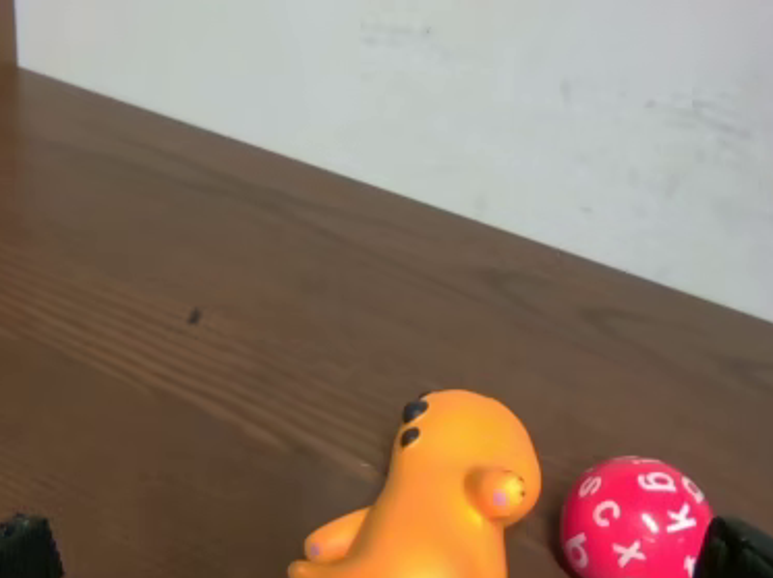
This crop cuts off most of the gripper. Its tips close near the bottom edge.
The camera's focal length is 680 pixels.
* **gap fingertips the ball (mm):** 225
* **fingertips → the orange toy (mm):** 137
